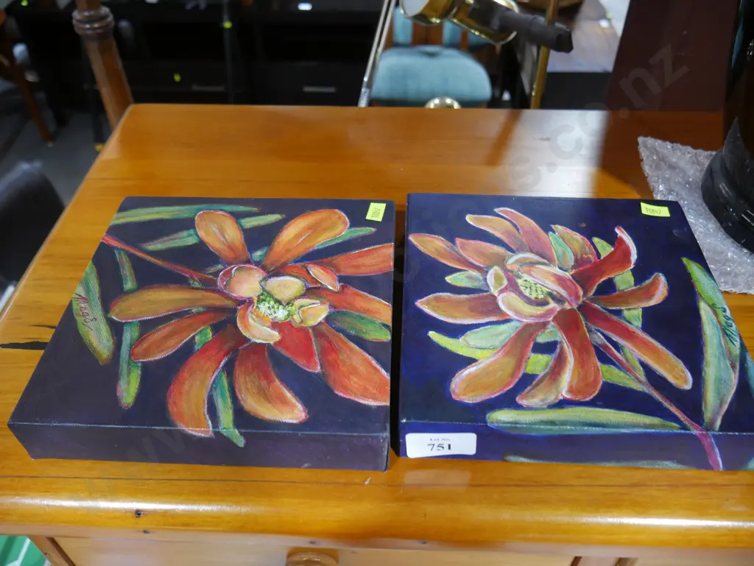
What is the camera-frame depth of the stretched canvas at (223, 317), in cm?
40.5
